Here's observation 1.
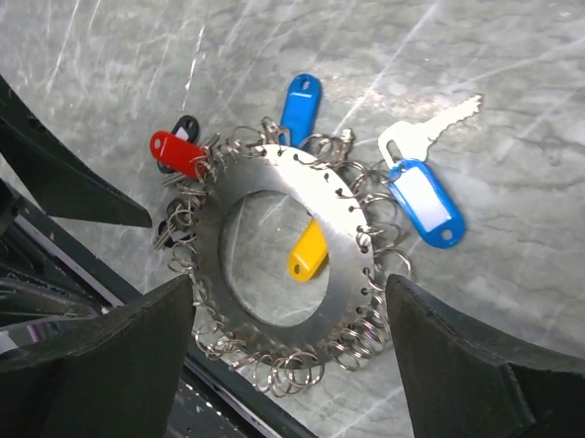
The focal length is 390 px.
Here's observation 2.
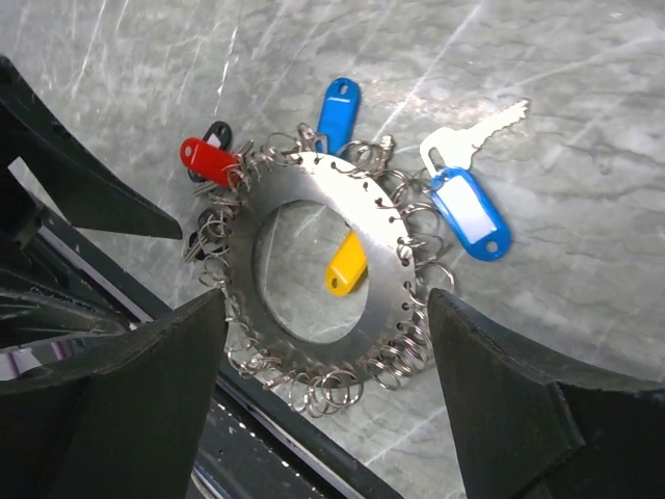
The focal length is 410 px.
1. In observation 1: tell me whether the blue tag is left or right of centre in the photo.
right
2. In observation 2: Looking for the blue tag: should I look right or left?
right
